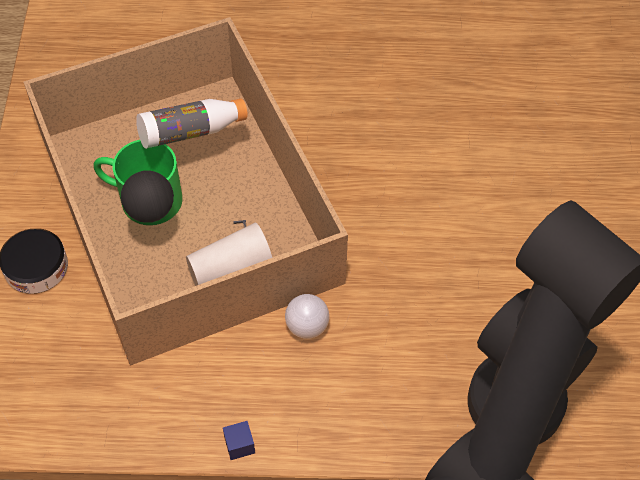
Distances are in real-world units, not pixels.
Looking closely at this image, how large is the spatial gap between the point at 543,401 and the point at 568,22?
0.777 metres

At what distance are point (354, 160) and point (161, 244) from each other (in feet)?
0.987

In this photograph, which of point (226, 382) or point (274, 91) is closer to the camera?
point (226, 382)

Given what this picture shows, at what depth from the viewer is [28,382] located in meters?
1.376

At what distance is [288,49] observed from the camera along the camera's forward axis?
1679 millimetres

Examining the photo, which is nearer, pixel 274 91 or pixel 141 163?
pixel 141 163

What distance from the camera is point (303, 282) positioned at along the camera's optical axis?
4.608 ft

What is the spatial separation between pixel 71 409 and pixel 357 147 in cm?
54.5

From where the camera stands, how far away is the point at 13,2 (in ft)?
8.665

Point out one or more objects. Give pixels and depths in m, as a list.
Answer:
- can (33, 260): 1.431 m
- block (239, 440): 1.303 m

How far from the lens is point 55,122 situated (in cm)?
156.4

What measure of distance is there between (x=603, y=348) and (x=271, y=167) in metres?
0.517

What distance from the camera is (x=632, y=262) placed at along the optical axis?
1073 millimetres

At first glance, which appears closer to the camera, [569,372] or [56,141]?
[569,372]

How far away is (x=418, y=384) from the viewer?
1.378m

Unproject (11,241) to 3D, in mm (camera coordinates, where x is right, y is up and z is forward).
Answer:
(-407, -2, 1447)

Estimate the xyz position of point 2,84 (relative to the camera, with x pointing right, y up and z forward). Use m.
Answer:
(-0.724, 0.355, 2.502)

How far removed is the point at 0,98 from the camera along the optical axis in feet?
8.137
